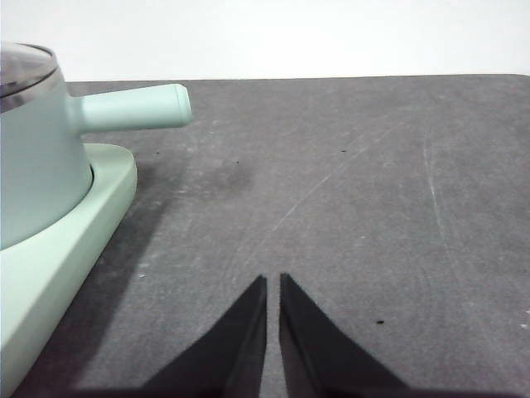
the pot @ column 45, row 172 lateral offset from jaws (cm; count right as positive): -14.4
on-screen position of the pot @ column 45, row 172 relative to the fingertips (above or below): above
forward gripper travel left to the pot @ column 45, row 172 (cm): 12.4
